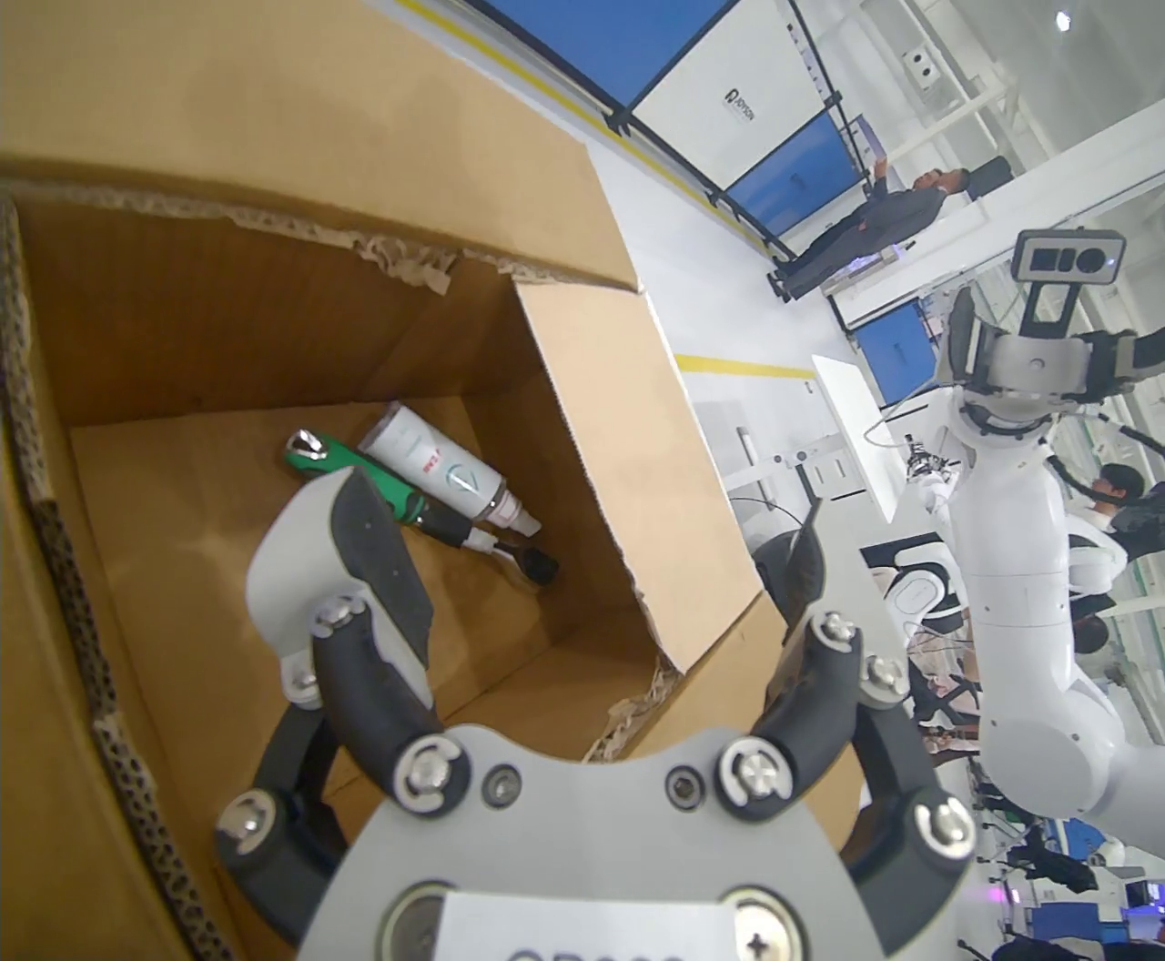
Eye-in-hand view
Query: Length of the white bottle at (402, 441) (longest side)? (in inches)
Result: 5.5 inches
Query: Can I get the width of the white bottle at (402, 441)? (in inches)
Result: 1.5 inches
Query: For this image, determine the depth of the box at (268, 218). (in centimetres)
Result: 14.4 centimetres
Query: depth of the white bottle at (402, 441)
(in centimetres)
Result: 27.5 centimetres
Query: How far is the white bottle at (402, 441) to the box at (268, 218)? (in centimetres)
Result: 14.7 centimetres
